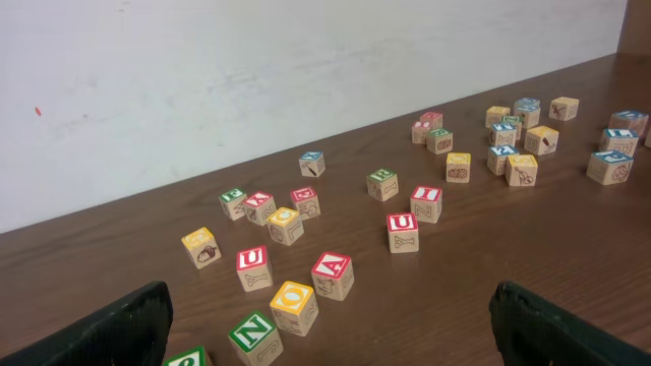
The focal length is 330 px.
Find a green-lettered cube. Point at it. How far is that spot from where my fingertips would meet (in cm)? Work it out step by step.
Where the fingertips would meet: at (324, 300), depth ≈ 9.5 cm
Green-lettered cube: at (382, 179), depth ≈ 42.9 cm
Forward = object depth - fingertip depth = 42.9 - 9.5 = 33.4 cm
Right of the fingertips ≈ 7.2 cm
Down from the fingertips ≈ -3.9 cm
Distance = sqrt(forward^2 + right^2 + down^2) = sqrt(33.4^2 + 7.2^2 + (-3.9)^2) = 34.4 cm
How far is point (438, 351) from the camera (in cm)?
25.3
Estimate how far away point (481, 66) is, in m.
0.727
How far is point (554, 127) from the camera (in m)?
0.545
